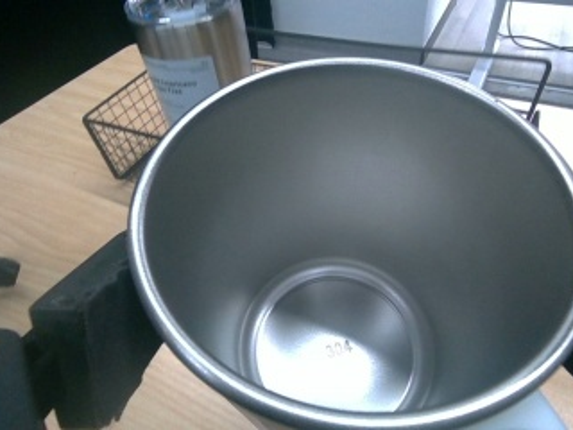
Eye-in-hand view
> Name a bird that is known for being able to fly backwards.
the hummingbird
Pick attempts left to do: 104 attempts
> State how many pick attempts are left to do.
104 attempts
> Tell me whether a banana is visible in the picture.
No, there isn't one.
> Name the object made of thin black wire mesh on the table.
a wire basket
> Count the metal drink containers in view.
There are two metal drink containers.
> Find the depth of the shiny round steel cup located at x=364, y=242.
I'd say 12.1 cm.
> What's the range from the camera to the surface at x=471, y=330?
Roughly 9.1 cm.
